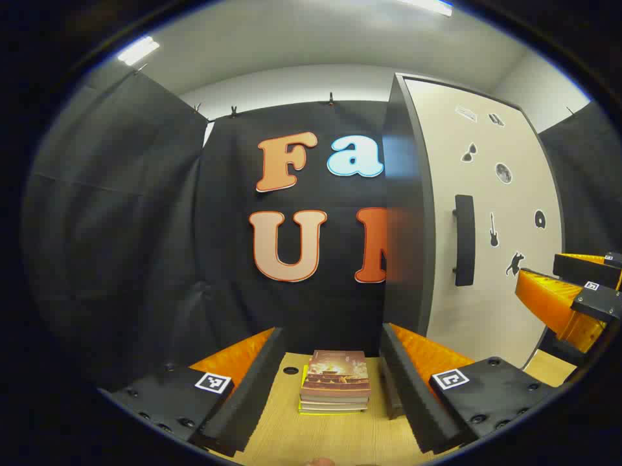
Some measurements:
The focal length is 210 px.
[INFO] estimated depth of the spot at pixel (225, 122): 92.8 centimetres
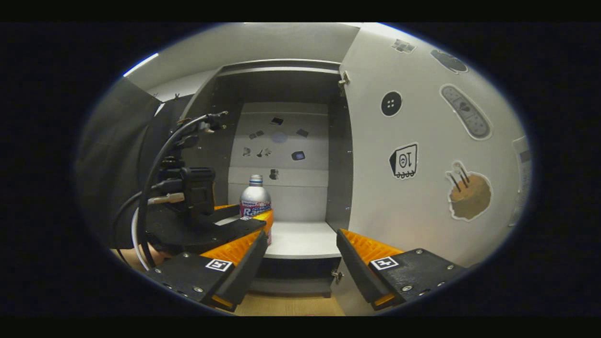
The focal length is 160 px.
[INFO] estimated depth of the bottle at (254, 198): 29.9 centimetres
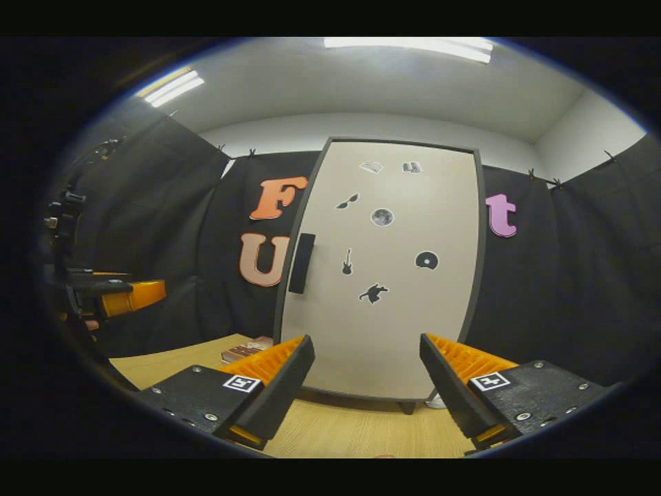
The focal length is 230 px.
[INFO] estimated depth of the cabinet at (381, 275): 35.9 centimetres
